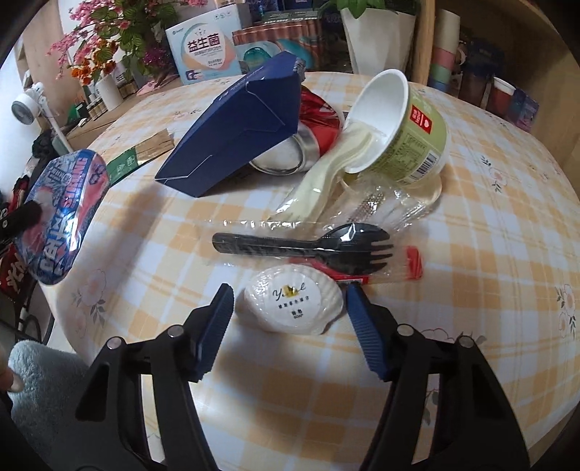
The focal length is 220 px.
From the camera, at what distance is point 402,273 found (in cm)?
12.8

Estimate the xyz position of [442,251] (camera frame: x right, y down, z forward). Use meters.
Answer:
(0.110, 0.014, 0.135)

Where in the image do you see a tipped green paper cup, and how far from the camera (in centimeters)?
(402, 130), 10.6 centimeters

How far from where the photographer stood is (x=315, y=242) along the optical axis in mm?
125

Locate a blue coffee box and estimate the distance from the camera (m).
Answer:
(239,127), 0.124 m

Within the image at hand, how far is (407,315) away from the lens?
11.4 cm

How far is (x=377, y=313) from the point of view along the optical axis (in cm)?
8.6

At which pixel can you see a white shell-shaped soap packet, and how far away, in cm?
(293, 303), 10.9 cm

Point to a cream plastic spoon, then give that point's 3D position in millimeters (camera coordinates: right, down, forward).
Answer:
(322,181), at (21, -33, 142)

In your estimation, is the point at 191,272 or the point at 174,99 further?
the point at 174,99

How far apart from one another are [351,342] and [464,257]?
0.347 ft

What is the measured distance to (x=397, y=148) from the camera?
0.11 m

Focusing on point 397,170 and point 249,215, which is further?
point 249,215

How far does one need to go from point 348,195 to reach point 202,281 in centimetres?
11.1

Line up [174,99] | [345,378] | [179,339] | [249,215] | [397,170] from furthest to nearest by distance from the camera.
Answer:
1. [174,99]
2. [249,215]
3. [397,170]
4. [345,378]
5. [179,339]

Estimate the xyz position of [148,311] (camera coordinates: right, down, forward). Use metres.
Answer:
(-0.101, 0.056, 0.129)

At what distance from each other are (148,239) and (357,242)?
16.7 centimetres

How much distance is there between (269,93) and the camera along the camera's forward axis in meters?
0.11

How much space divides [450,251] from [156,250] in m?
0.23

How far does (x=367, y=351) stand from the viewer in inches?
3.16

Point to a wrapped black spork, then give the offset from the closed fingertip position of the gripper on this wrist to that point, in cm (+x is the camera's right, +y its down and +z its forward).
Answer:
(308, 245), offset (0.9, -2.9, -0.4)

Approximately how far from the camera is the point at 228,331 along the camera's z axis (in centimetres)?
12.0
